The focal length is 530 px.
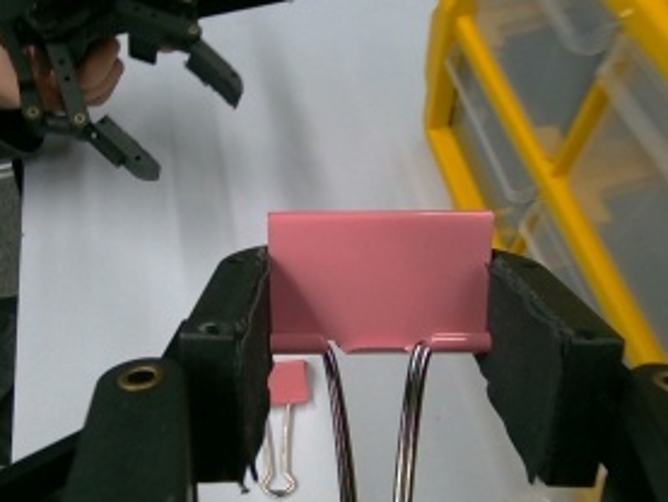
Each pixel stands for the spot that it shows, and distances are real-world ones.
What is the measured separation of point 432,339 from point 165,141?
379 mm

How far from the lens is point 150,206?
1.299 feet

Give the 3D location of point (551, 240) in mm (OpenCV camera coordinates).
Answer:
(105, -5, 255)

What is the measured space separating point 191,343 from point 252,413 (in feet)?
0.05

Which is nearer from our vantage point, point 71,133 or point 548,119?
point 548,119

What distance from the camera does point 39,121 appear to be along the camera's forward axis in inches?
10.79

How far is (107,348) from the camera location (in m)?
0.34

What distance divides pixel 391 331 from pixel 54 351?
316mm

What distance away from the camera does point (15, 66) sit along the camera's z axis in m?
0.27

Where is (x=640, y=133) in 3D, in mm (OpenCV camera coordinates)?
(102, -39, 176)

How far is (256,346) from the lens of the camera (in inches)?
3.15

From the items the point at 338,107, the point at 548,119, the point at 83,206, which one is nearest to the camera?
the point at 548,119

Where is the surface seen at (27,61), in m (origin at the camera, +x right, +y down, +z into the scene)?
(-0.162, -0.100, 0.272)

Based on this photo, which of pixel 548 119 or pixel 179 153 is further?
pixel 179 153

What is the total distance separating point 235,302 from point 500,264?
4.8 centimetres

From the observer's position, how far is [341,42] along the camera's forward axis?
47.5 cm

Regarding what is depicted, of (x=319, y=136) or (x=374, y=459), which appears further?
(x=319, y=136)

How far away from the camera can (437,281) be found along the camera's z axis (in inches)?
3.79

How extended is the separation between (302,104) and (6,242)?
2.907 ft

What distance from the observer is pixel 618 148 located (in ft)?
0.67

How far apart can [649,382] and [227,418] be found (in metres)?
0.06

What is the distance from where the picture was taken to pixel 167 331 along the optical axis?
1.142 feet

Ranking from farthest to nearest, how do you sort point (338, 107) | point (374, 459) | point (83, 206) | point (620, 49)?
point (338, 107)
point (83, 206)
point (374, 459)
point (620, 49)
